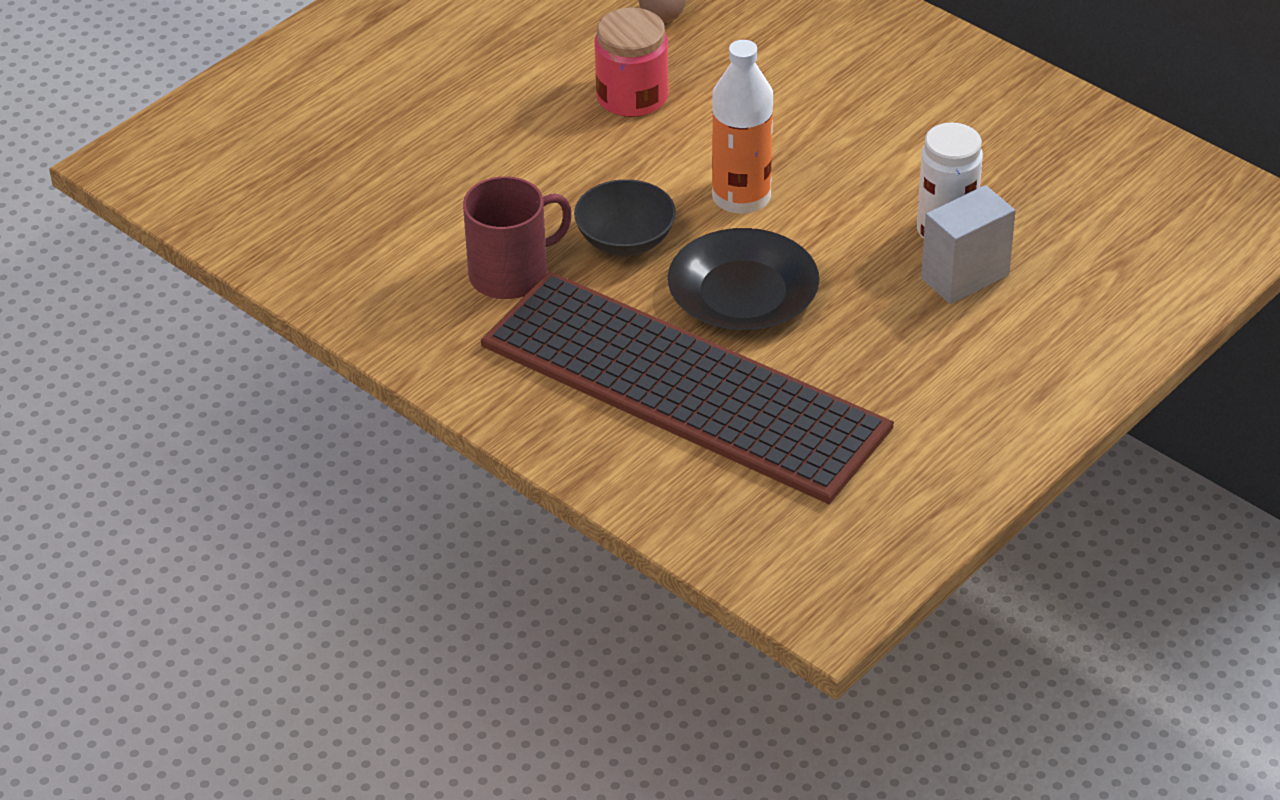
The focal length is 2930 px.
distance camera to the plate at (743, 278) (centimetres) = 321
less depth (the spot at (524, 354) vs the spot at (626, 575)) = spot at (524, 354)
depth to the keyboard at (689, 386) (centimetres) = 307
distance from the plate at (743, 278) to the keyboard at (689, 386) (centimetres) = 19
